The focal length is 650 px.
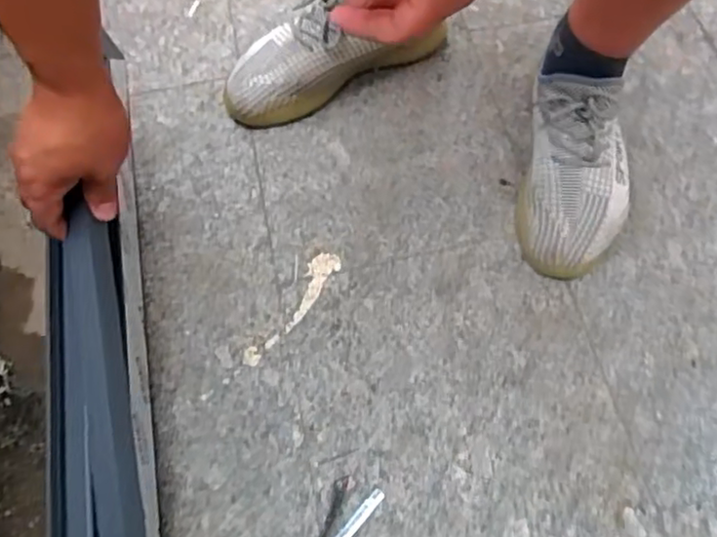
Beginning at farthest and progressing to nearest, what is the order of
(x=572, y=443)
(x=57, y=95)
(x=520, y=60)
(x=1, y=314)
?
(x=520, y=60)
(x=1, y=314)
(x=572, y=443)
(x=57, y=95)

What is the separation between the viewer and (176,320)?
0.675 metres

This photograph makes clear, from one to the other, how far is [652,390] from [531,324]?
13.0 centimetres

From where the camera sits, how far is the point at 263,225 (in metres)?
0.713

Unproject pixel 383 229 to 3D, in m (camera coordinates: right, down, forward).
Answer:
(0.029, -0.044, 0.707)

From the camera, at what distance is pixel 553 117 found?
25.50 inches

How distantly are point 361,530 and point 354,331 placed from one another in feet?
0.605

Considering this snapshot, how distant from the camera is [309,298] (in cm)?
67.6

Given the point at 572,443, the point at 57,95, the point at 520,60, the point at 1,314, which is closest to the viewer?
the point at 57,95

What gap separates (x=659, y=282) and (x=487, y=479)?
0.910ft

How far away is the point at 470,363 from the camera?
0.644 m

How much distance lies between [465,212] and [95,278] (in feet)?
1.248

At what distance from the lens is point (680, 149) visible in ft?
2.404

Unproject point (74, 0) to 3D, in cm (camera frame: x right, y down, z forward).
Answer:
(-18.1, -17.3, 41.7)

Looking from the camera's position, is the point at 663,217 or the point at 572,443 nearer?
the point at 572,443

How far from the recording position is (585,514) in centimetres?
58.3

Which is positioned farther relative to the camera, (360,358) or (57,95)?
(360,358)

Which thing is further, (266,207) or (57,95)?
(266,207)

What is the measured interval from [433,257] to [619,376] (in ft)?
0.723

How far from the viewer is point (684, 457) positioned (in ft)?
1.953

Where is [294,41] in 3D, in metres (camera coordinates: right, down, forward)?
(-0.072, -0.260, 0.730)

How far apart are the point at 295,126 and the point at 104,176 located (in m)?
0.281

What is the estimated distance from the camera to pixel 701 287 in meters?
0.664
